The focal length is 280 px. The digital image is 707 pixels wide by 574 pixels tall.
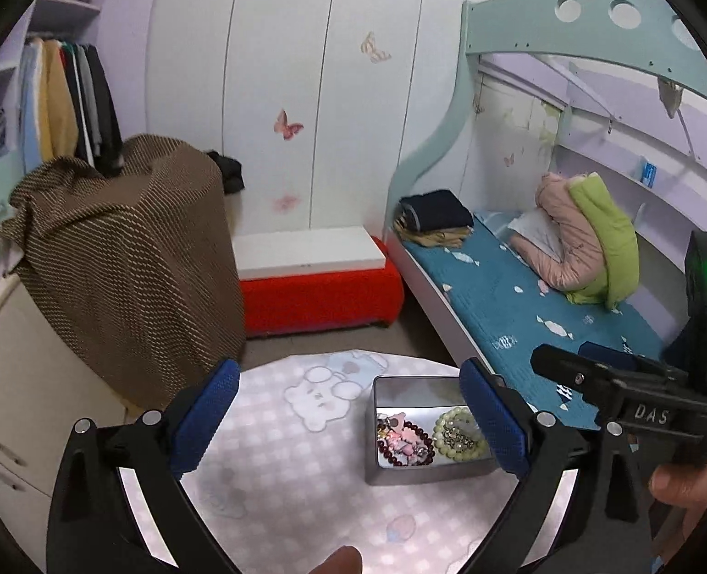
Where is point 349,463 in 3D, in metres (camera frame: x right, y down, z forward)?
(-0.004, 0.179, 0.244)

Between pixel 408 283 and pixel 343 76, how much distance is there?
3.114 ft

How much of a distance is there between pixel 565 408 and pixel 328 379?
0.71m

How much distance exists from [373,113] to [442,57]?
0.47 meters

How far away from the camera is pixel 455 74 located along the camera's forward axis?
0.99m

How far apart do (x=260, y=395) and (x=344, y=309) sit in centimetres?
92.3

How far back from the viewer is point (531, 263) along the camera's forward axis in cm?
114.0

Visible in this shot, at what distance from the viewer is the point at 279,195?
3.907 ft

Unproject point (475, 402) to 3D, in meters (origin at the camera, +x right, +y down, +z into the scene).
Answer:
(0.047, 0.045, 0.096)

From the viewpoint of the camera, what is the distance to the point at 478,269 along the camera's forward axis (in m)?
1.09

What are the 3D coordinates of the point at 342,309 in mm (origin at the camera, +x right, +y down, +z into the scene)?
(-48, 96, 1212)

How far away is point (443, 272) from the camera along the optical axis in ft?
3.43

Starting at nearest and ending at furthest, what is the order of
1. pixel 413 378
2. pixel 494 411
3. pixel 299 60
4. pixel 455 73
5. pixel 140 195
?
pixel 494 411
pixel 413 378
pixel 140 195
pixel 299 60
pixel 455 73

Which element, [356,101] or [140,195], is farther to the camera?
[356,101]

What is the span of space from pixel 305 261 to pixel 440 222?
0.60m

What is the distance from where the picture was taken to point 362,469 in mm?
240

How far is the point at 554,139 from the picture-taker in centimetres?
129.9

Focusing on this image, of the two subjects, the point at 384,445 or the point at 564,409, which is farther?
the point at 564,409

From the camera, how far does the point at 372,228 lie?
142.2 centimetres

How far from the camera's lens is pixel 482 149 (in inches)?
49.81

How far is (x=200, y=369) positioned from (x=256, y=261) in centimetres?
56.7

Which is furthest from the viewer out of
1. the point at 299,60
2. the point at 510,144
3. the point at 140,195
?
the point at 510,144
